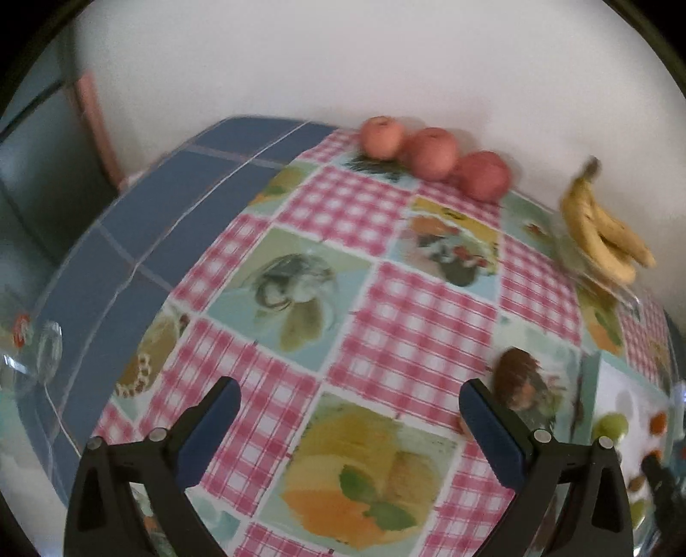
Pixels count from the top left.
the dark brown fruit at [516, 377]/the checked tablecloth at [412, 317] closer to camera ... the dark brown fruit
pixel [455, 148] distance from viewpoint ... 28.1 cm
d(the dark brown fruit at [516, 377], the checked tablecloth at [412, 317]) ... 10.2 cm
which nearer pixel [450, 410] vs pixel [283, 257] ... pixel [450, 410]
